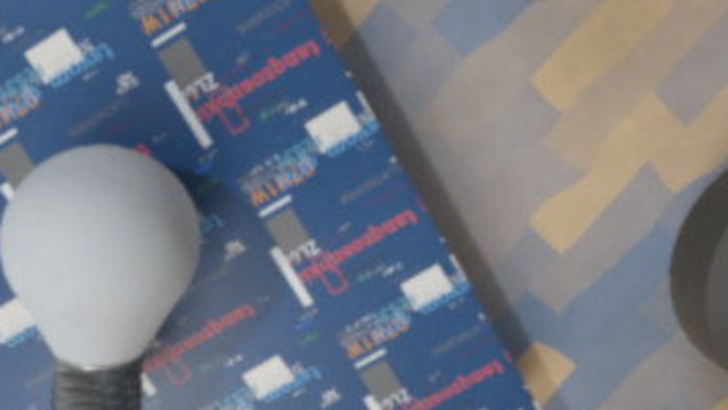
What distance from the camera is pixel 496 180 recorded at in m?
0.253

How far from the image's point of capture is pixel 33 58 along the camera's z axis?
19.8 centimetres

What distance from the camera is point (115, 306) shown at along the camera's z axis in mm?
165

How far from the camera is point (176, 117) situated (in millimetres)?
205

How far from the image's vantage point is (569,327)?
268 millimetres

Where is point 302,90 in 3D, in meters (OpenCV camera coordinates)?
(-0.019, -0.035, 0.208)

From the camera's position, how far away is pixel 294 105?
20.8 cm

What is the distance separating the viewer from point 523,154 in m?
0.252

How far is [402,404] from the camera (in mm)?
233
